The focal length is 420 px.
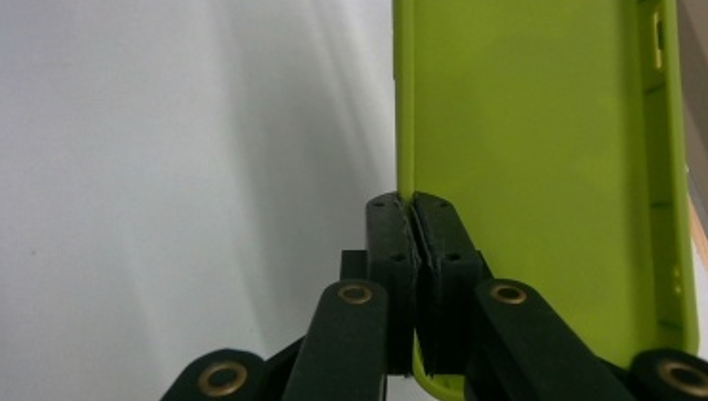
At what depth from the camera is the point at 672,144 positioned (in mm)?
93

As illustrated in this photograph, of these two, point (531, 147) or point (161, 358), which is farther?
point (161, 358)

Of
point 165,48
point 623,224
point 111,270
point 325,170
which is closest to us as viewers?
point 623,224

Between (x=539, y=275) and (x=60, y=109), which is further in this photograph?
(x=60, y=109)

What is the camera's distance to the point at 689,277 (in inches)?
3.53

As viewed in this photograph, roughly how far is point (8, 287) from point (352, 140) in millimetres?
131

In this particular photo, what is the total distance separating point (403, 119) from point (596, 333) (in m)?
0.070

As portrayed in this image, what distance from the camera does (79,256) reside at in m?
0.126

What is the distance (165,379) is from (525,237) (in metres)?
0.115

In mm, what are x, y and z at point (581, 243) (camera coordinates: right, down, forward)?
(56, 11, 99)

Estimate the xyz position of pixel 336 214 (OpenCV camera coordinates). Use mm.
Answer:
(-7, 6, 177)

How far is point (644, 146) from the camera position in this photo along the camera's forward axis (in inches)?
3.95

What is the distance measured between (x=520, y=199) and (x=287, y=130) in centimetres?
10.5

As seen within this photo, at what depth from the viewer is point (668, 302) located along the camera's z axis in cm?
9.3

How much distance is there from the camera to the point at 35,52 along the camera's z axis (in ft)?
0.442

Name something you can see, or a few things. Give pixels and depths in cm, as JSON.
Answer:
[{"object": "green case", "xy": [539, 165], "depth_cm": 10.1}]

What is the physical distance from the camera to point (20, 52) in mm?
132

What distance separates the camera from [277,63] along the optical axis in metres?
0.181
